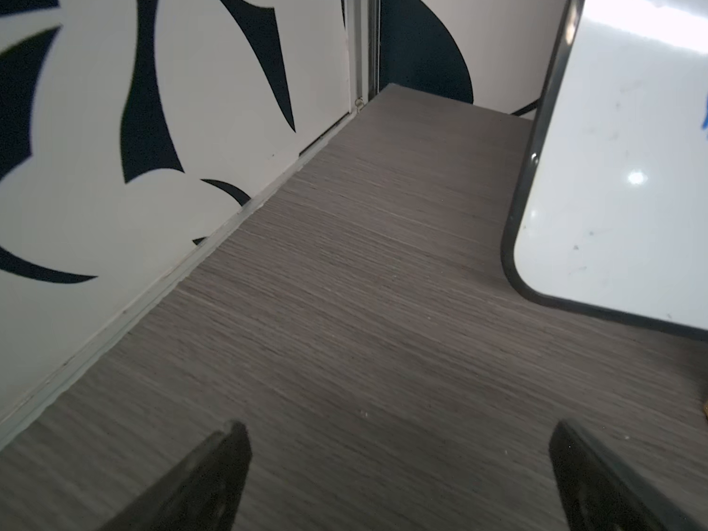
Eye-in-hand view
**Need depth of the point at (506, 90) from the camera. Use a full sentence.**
The distance between the lens and the point at (506, 90) is 39.7 centimeters.

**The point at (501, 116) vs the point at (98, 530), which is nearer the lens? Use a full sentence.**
Of the point at (501, 116) and the point at (98, 530), the one in front from the camera's view is the point at (98, 530).

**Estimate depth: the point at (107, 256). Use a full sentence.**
In this image, the depth of the point at (107, 256) is roughly 24.4 centimeters.

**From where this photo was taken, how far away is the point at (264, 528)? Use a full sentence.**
In camera coordinates, the point at (264, 528) has a depth of 13.4 centimeters.

